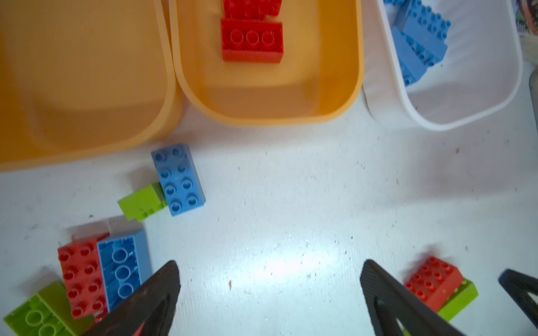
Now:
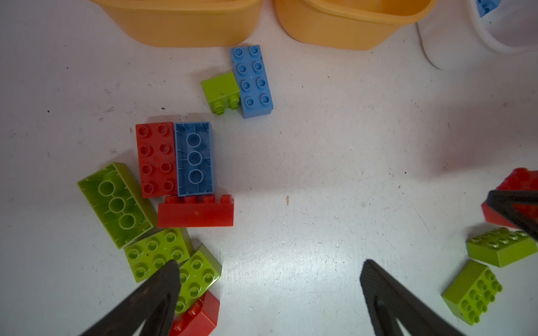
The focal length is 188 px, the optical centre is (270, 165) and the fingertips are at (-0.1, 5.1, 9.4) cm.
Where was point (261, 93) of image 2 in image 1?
[189, 193]
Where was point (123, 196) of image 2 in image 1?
[52, 322]
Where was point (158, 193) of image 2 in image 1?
[88, 314]
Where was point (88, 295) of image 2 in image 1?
out of view
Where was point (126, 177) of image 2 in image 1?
[53, 302]
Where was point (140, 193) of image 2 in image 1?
[70, 316]
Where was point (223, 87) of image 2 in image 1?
[142, 203]
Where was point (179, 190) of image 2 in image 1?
[109, 307]
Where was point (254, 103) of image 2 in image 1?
[181, 206]
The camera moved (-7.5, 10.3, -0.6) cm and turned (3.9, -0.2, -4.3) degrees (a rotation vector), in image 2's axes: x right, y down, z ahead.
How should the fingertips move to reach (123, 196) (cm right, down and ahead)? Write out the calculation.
Match in image 1: (52, 322)
Lens distortion: small
Without the rotation = (52, 322) rotated by (-3.9, 0.2, 4.3) degrees = (28, 326)
Parallax in y = 326 - 196 = 130 px
Pixels from centre = 326 - 165 = 161 px
Depth = (focal length * move down - pixels from centre * move ahead) / parallax = (188 * 10.3 - 161 * (-0.6)) / 130 = (1936.4 - (-96.6)) / 130 = 2033 / 130 = 15.6 cm
Right of the camera = (x - centre x) * depth / focal length = (123 - 270) * 15.6 / 188 = -12.2 cm
Down from the camera = (y - centre y) * depth / focal length = (196 - 165) * 15.6 / 188 = 2.6 cm
Offset = (right, down, depth) - fingertips = (-12.2, 2.6, 15.6) - (-0.1, 5.1, 9.4) = (-12.1, -2.5, 6.2) cm
Between the fingers? no
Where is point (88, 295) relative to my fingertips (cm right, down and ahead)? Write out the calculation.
Match in image 1: out of view, so can't triangulate
Estimated depth ~ 17.5 cm
Right of the camera ~ -16.9 cm
Down from the camera ~ 11.4 cm
Offset = (right, down, depth) - fingertips = (-16.9, 11.4, 17.5) - (-0.1, 5.1, 9.4) = (-16.8, 6.3, 8.1) cm
Between the fingers? no
